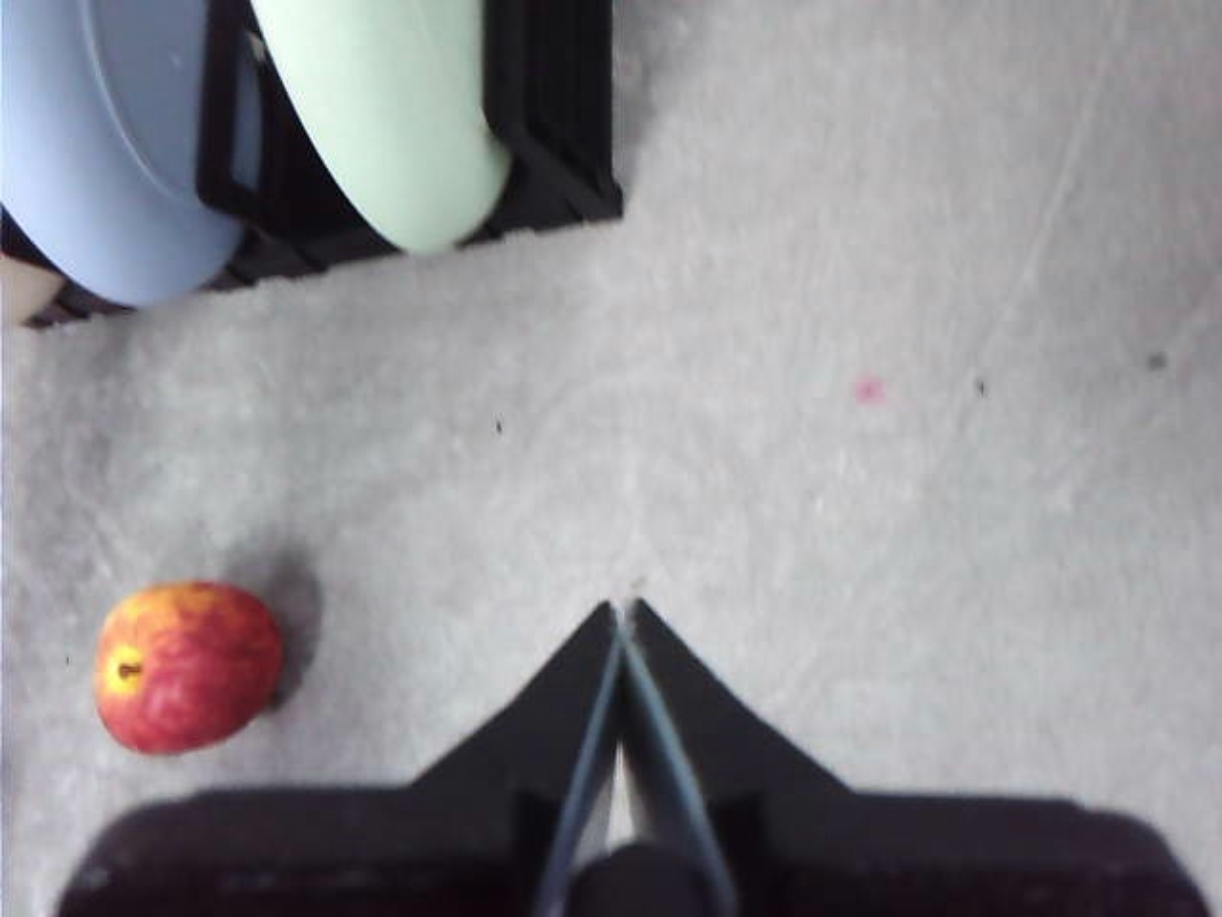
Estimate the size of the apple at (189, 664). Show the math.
Physical span ≈ 7.2 cm
Edge pixels: (189, 581), (189, 751)
Apparent span = 751 − 581 = 170 px
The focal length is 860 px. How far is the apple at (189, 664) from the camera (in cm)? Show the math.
Depth = focal length × physical span ÷ apparent span = 860 × 7.2 ÷ 170 = 36.4 cm
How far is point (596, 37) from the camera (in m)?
0.363
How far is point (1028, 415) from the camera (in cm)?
28.8
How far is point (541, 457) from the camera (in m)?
0.366
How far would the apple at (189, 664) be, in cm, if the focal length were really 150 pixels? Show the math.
Depth = focal length × physical span ÷ apparent span = 150 × 7.2 ÷ 170 = 6.4 cm
